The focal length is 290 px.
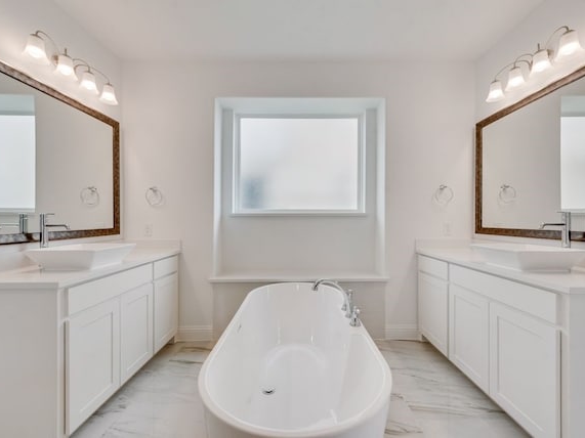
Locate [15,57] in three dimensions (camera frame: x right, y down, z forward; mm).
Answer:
(-1619, -948, 1729)

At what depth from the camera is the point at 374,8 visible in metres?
1.93

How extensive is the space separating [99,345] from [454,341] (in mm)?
2251

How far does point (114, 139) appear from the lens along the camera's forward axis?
8.37ft

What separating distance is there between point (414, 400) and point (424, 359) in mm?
572

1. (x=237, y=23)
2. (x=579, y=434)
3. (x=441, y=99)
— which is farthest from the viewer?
(x=441, y=99)

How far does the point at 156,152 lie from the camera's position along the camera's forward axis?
2.65m

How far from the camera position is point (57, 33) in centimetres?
200

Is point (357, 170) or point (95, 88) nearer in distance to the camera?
point (95, 88)

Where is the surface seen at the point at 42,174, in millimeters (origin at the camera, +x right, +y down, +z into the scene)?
(-1603, -287, 1890)

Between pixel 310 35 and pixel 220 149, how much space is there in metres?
1.29

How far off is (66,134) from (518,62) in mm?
3315

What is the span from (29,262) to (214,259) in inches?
48.9

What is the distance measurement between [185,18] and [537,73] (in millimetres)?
2475

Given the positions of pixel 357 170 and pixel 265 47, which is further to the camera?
pixel 357 170

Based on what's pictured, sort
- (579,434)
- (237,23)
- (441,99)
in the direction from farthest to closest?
(441,99) > (237,23) > (579,434)

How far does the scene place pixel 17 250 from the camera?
1.70m

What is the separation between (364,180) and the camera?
2.88 meters

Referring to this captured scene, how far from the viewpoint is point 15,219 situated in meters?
1.69

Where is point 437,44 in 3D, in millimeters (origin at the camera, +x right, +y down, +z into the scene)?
(1201, -1437, 2321)

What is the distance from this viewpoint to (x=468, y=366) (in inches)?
71.7

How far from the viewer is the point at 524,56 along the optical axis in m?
2.03
